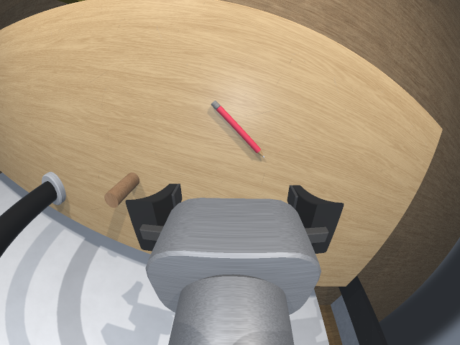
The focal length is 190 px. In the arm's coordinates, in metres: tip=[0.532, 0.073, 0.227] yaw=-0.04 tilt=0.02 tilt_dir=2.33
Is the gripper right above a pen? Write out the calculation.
Pen: at (237, 127)
Spot straight below the gripper: (236, 142)
Offset right in the picture: about 0.001 m
Offset up in the picture: about 0.026 m
Picture right, in the arm's axes = (cos(yaw), sin(yaw)) = (cos(-0.04), sin(-0.04)) = (0.999, -0.040)
Picture up, in the arm's axes = (-sin(yaw), cos(yaw)) = (0.040, 0.999)
Move = offset right * picture right + offset up * picture up = 0.001 * (0.999, -0.040) + 0.026 * (0.040, 0.999) = (0.002, 0.026) m
Target = tip + move = (0.532, 0.073) + (0.002, 0.026) = (0.534, 0.099) m
Length of the move = sqrt(0.002^2 + 0.026^2) = 0.026 m
Lined up (within 0.02 m)? 0.026 >= 0.02, so no
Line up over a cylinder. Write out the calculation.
Cylinder: at (121, 190)
Spot straight below the gripper: (236, 142)
Offset right in the picture: about -0.185 m
Offset up in the picture: about -0.060 m
Picture right, in the arm's axes = (cos(yaw), sin(yaw)) = (cos(-0.04), sin(-0.04)) = (0.999, -0.040)
Picture up, in the arm's axes = (-sin(yaw), cos(yaw)) = (0.040, 0.999)
Move = offset right * picture right + offset up * picture up = -0.185 * (0.999, -0.040) + (-0.060) * (0.040, 0.999) = (-0.187, -0.053) m
Target = tip + move = (0.532, 0.073) + (-0.187, -0.053) = (0.345, 0.020) m
Length of the move = sqrt((-0.187)^2 + (-0.053)^2) = 0.194 m
Lined up before moving (within 0.02 m)? 0.194 >= 0.02, so no
